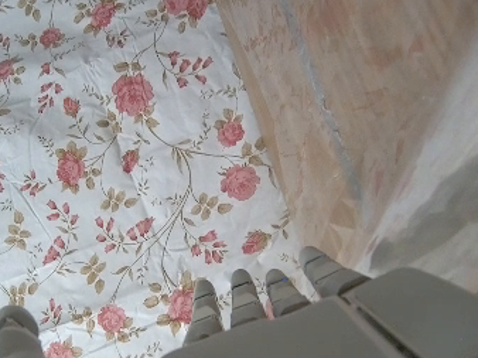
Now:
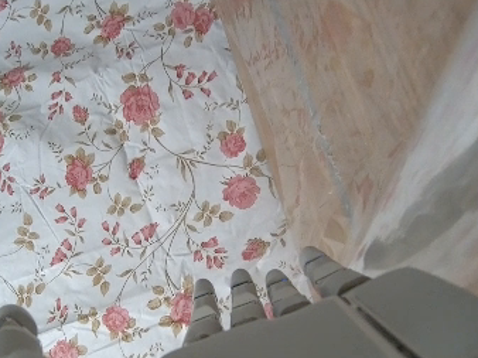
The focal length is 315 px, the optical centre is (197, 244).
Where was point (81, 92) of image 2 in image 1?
[71, 83]
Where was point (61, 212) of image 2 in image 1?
[53, 209]
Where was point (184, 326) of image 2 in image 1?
[183, 324]
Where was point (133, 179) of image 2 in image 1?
[127, 172]
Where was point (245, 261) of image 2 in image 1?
[245, 254]
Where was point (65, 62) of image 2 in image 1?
[55, 53]
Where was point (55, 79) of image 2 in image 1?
[45, 71]
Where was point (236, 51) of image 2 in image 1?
[233, 36]
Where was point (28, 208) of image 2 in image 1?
[19, 206]
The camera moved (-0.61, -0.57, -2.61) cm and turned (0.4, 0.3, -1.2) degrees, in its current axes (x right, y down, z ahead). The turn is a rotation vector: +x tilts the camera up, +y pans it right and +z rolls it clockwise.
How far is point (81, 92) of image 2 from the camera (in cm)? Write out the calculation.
Same point in image 1: (71, 83)
Lens distortion: small, but non-square pixels can throw off triangulation
Depth ≈ 67.8 cm
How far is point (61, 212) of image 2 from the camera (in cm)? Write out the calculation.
Same point in image 1: (53, 209)
Lens distortion: small
With the camera's turn undone = (53, 209) rotated by (-0.4, -0.3, 1.2) degrees = (52, 208)
Parallax in x = 52 - 61 = -9 px, too small to triangulate
Depth ≈ 64.2 cm
